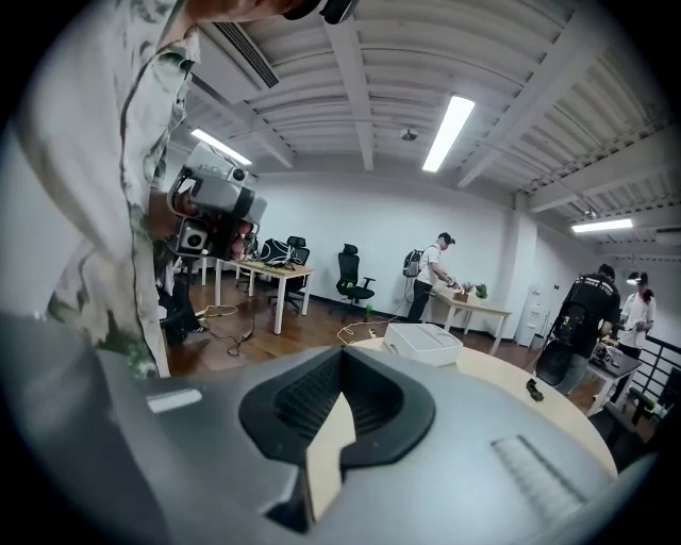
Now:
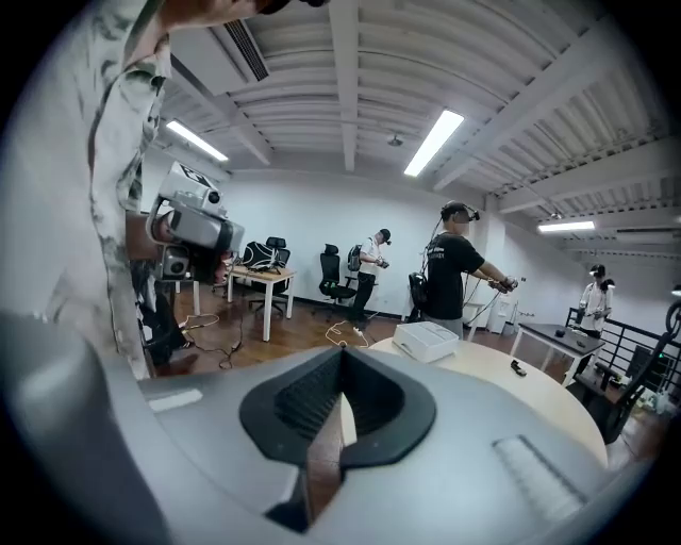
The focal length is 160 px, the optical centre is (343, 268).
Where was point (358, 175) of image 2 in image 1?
[377, 174]
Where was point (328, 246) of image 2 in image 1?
[347, 246]
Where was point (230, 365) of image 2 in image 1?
[237, 352]
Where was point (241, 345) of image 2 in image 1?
[252, 335]
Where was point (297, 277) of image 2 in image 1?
[315, 275]
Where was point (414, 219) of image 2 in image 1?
[438, 219]
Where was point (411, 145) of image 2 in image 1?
[425, 138]
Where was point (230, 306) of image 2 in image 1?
[250, 300]
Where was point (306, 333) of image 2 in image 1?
[320, 331]
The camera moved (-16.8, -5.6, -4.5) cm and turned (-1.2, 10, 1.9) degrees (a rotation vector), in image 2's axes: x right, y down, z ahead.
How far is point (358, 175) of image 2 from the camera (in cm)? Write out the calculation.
In image 1: (377, 174)
Lens distortion: too large to triangulate
Estimated depth ≈ 273.9 cm
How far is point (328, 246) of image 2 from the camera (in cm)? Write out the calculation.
In image 1: (347, 246)
Lens distortion: small
Corrected for the turn = (347, 246) rotated by (1.2, -10, -1.9) degrees = (318, 243)
Disparity in x = 318 - 328 = -10 px
Pixels from centre = 318 - 343 = -25 px
Depth = (focal length * move right - pixels from centre * move ahead) / disparity = (160 * (-16.8) - (-25) * (-4.5)) / (-10) = (-2688 - 112.5) / (-10) = -2800.5 / (-10) = 280.1 cm
